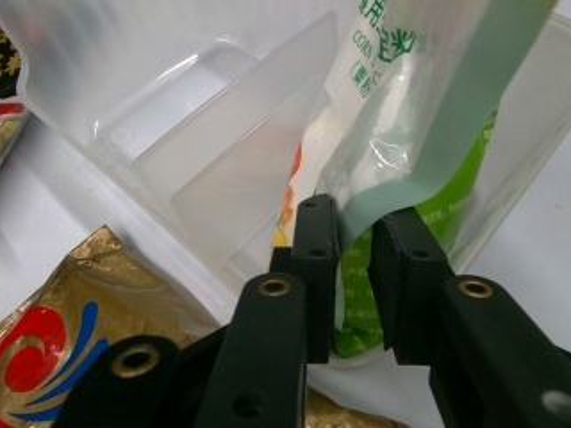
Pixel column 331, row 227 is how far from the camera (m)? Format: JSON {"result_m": 0.089}
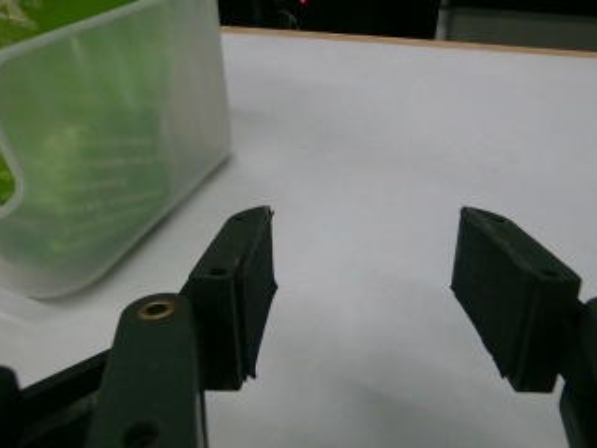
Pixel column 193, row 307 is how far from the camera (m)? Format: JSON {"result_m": 0.075}
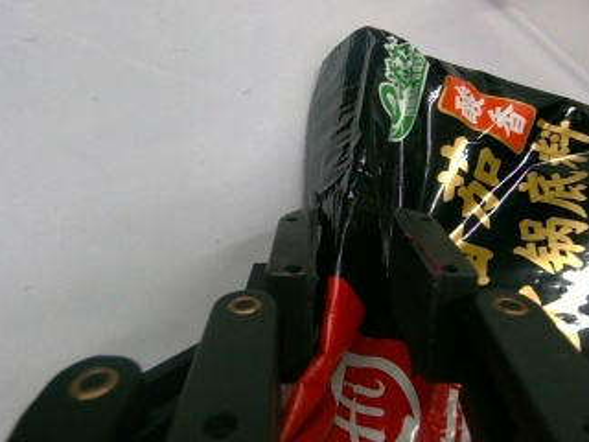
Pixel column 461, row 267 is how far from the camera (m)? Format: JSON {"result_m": 0.071}
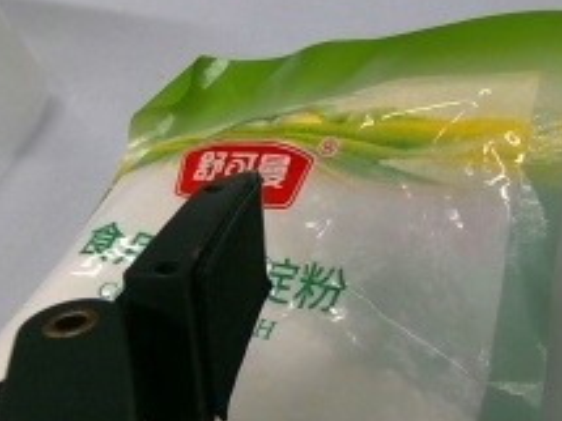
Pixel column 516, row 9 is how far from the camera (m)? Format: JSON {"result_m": 0.207}
